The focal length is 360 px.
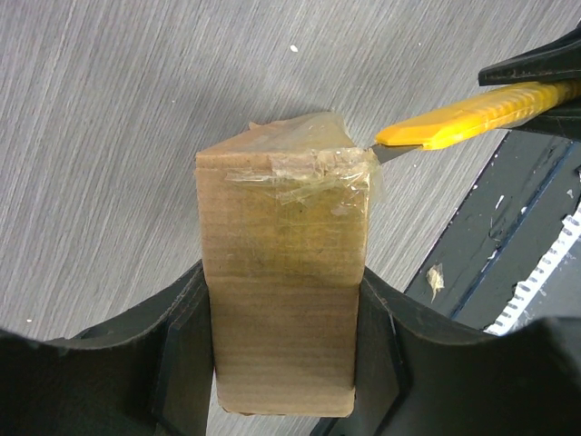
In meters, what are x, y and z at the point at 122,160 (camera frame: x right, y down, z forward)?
(-0.127, -0.045, 0.267)

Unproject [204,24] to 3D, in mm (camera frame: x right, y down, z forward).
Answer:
(-60, -136, 247)

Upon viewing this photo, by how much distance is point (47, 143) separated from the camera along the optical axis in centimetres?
25.6

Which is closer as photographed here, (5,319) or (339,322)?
(339,322)

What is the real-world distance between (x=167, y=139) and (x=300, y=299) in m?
0.201

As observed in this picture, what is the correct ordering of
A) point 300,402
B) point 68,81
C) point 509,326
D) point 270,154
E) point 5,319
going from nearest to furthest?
point 270,154 → point 300,402 → point 68,81 → point 5,319 → point 509,326

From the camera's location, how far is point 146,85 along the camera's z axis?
0.832 feet

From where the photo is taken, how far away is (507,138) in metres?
0.301

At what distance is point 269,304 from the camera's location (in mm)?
112

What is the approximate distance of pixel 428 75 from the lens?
0.909 feet

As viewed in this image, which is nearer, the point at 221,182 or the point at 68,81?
the point at 221,182

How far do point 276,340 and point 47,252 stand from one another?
0.820ft

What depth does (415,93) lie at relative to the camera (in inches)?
11.00

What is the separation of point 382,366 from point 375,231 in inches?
9.29

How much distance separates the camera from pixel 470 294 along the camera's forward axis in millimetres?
340

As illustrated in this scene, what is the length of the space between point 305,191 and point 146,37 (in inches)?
8.41

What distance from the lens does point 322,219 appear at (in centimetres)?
10.3
